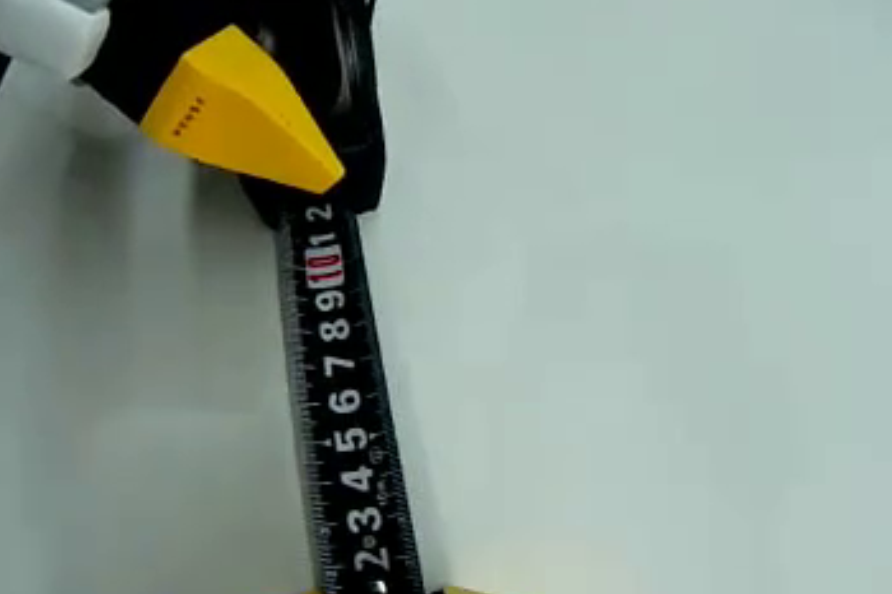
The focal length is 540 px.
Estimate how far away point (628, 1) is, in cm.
21.5
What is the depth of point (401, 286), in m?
0.159
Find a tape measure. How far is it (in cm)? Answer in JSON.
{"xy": [363, 536], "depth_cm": 11.8}
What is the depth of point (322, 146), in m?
0.123
